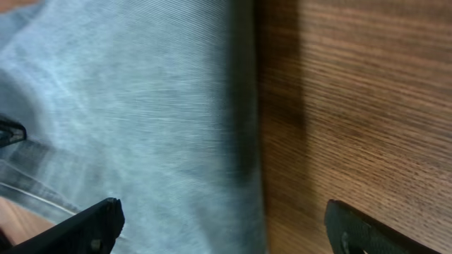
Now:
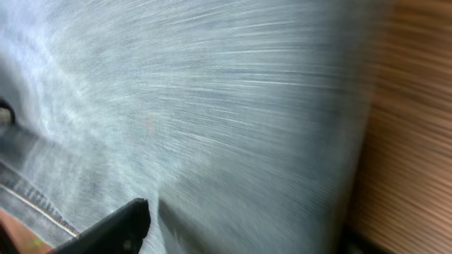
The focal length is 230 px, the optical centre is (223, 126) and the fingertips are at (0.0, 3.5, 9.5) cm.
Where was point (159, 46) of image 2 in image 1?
[134, 67]
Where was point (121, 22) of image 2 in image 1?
[108, 55]
